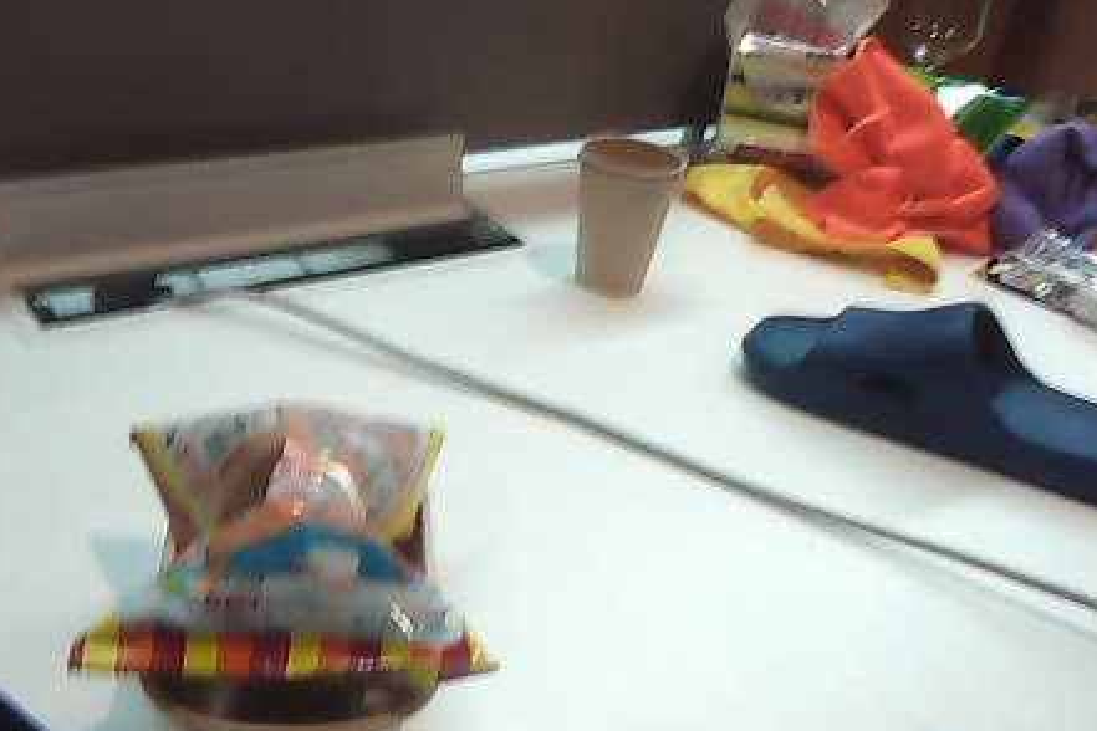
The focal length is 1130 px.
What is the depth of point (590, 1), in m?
0.95
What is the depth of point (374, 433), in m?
0.47
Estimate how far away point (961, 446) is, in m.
0.72
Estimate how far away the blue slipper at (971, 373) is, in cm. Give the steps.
True size ≈ 10.2 cm
Edges: (946, 453), (991, 311)
Apparent size = √((991 − 946)² + (453 − 311)²) = 149 px
Distance = focal length × true size ÷ apparent size = 1130 × 10.2 ÷ 149 = 77.4 cm
